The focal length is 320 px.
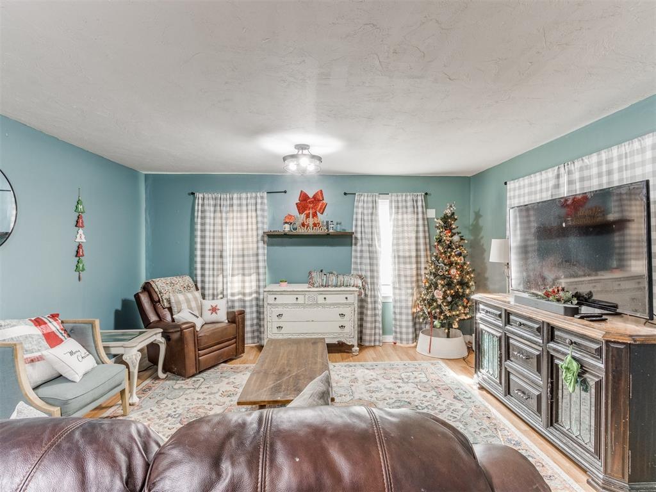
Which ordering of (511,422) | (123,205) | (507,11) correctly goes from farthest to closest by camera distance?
(123,205), (511,422), (507,11)

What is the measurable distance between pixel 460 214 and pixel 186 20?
443 cm

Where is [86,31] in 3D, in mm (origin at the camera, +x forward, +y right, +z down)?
(1539, -1165, -1038)

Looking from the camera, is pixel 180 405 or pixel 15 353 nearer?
pixel 15 353

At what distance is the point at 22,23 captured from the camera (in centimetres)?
148

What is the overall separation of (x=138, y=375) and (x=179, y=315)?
0.77 m

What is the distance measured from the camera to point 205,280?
466 centimetres

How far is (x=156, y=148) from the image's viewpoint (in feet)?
11.3

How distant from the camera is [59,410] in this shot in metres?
2.07

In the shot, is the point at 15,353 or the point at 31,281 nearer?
the point at 15,353

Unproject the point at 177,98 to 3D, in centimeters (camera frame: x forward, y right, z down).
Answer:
(227, -107, -105)

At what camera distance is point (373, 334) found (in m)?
4.74

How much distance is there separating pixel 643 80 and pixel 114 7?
3001mm

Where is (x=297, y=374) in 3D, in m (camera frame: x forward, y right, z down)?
(2.46, -0.23, 0.99)

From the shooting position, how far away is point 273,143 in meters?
3.24

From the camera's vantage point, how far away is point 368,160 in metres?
3.96

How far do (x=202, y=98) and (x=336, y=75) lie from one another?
990 mm

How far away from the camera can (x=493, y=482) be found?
77 centimetres

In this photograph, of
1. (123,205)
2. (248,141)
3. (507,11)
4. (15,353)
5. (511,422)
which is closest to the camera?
(507,11)

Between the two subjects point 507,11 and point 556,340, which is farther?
point 556,340

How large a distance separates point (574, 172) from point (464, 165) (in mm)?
1496

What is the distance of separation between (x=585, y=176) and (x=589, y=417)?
1.91 metres

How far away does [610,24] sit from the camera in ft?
4.92
